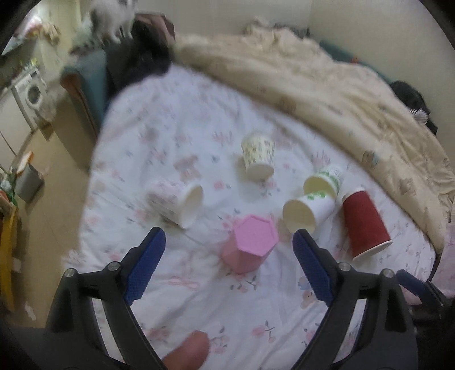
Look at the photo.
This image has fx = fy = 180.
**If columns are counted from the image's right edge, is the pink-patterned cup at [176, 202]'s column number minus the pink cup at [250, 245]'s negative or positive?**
Positive

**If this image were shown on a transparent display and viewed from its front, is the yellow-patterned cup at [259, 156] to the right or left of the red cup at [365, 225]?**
Left

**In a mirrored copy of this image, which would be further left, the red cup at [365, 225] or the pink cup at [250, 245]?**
The red cup

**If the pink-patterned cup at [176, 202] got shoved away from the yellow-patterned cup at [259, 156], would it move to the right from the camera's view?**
No

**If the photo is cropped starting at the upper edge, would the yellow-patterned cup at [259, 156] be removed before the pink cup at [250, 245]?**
Yes

